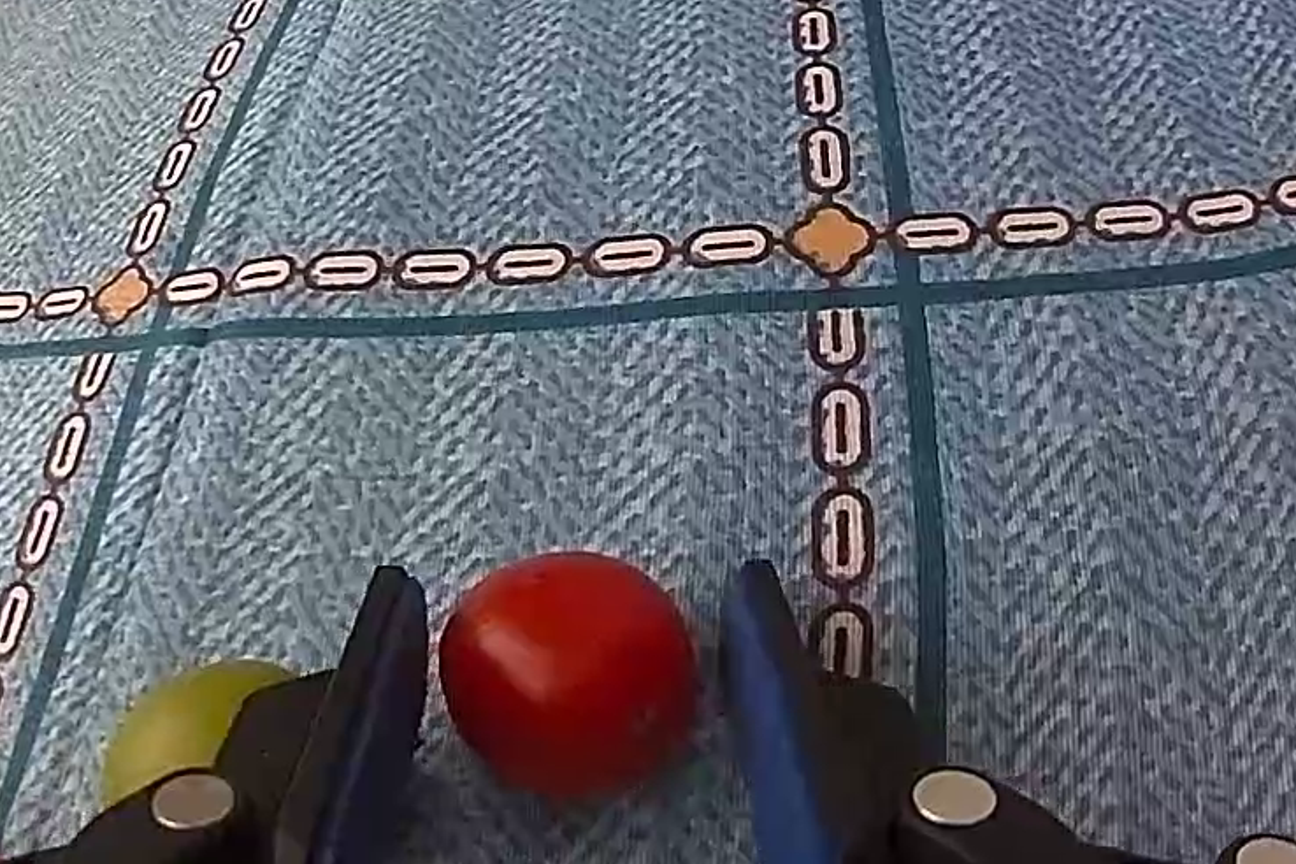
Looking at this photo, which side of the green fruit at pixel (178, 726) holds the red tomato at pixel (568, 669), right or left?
Right

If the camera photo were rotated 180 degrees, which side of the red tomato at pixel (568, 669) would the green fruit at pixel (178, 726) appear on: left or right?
Right

